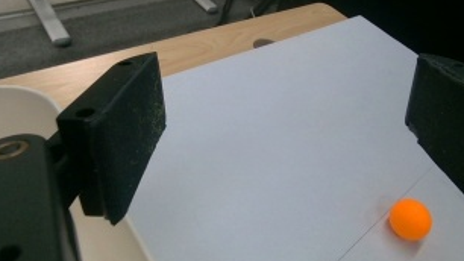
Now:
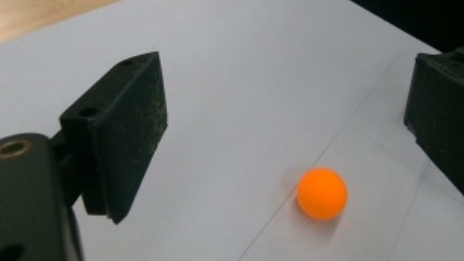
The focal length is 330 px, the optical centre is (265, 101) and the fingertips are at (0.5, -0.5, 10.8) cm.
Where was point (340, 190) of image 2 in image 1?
[426, 218]
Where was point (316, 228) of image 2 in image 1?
[403, 246]
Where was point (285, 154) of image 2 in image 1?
[378, 185]
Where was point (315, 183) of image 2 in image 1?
[404, 209]
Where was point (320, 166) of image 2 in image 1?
[409, 197]
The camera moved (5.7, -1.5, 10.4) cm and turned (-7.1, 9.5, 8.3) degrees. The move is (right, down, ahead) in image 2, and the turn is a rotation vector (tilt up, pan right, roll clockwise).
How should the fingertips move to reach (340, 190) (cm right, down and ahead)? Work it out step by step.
In image 1: (426, 218)
Lens distortion: small
With the camera's turn undone = (426, 218) rotated by (7.1, -9.5, -8.3) degrees = (370, 150)
Disparity in y = 150 - 190 = -40 px
Pixels from centre = 150 - 101 = 49 px
Depth = (focal length · move down - pixels from centre · move ahead) / disparity = (330 · (-1.5) - 49 · 10.4) / (-40) = (-495 - 509.6) / (-40) = -1004.6 / (-40) = 25.1 cm
Right of the camera = (x - centre x) · depth / focal length = (340 - 265) · 25.1 / 330 = 5.7 cm
Down from the camera = (y - centre y) · depth / focal length = (190 - 101) · 25.1 / 330 = 6.8 cm
From the fingertips = (right, down, depth) - fingertips = (5.7, 6.8, 25.1) - (0.5, -0.5, 10.8) = (5.2, 7.3, 14.3) cm
Between the fingers? no
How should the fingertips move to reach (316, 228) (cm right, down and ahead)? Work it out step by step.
In image 1: (403, 246)
Lens distortion: small
With the camera's turn undone = (403, 246) rotated by (7.1, -9.5, -8.3) degrees = (353, 178)
Disparity in y = 178 - 228 = -50 px
Pixels from centre = 178 - 101 = 77 px
Depth = (focal length · move down - pixels from centre · move ahead) / disparity = (330 · (-1.5) - 77 · 10.4) / (-50) = (-495 - 800.8) / (-50) = -1295.8 / (-50) = 25.9 cm
Right of the camera = (x - centre x) · depth / focal length = (316 - 265) · 25.9 / 330 = 4.0 cm
Down from the camera = (y - centre y) · depth / focal length = (228 - 101) · 25.9 / 330 = 10.0 cm
From the fingertips = (right, down, depth) - fingertips = (4.0, 10.0, 25.9) - (0.5, -0.5, 10.8) = (3.5, 10.5, 15.1) cm
Between the fingers? no
